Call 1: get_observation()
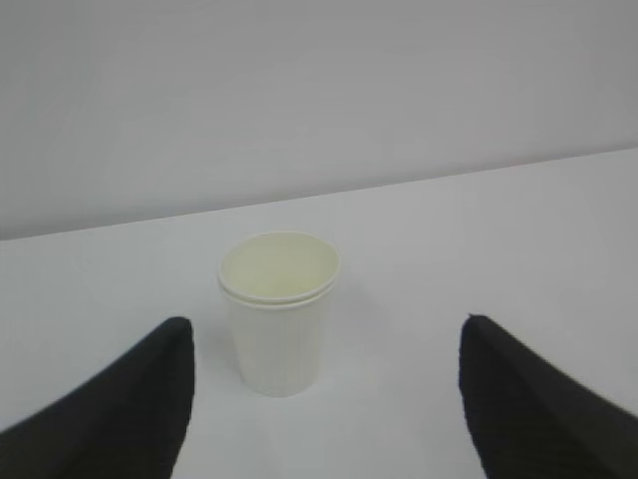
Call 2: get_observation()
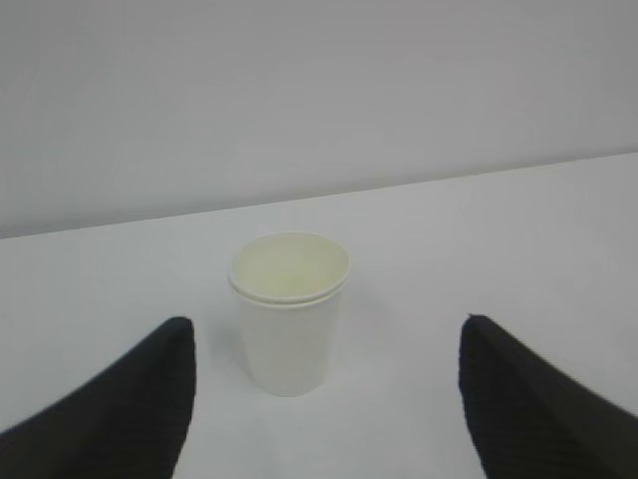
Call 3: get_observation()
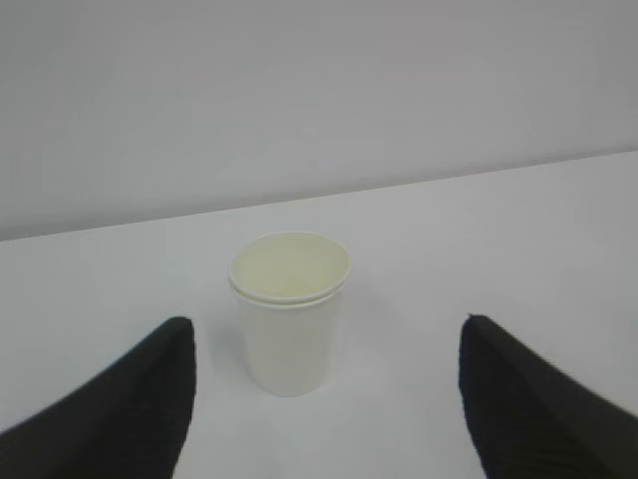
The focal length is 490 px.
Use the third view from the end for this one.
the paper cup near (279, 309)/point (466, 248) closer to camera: paper cup near (279, 309)
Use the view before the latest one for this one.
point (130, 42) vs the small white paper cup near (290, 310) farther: point (130, 42)
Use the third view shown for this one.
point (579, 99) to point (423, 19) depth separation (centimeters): 12.3
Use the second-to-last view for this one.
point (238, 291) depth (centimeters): 27.4
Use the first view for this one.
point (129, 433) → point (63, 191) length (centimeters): 47.0
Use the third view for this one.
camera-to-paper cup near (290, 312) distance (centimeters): 26.7
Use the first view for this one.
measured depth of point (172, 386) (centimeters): 10.5
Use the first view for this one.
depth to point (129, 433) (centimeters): 8.5
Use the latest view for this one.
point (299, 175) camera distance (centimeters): 56.6
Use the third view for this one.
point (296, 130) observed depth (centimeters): 53.4
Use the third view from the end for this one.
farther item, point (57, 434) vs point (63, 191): point (63, 191)
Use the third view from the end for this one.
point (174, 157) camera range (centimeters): 51.0
